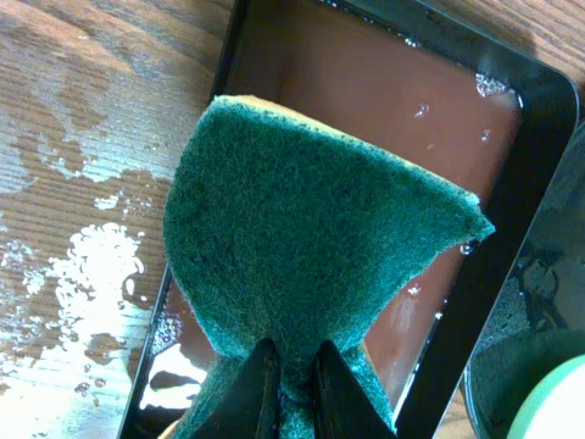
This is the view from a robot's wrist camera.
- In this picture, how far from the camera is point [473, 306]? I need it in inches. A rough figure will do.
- 10 inches
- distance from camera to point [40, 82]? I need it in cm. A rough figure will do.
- 18 centimeters
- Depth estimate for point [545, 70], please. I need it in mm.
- 196 millimeters
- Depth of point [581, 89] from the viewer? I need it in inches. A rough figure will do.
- 10 inches
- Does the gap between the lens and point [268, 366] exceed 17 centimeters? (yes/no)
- no
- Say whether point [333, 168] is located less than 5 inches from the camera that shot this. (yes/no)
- yes
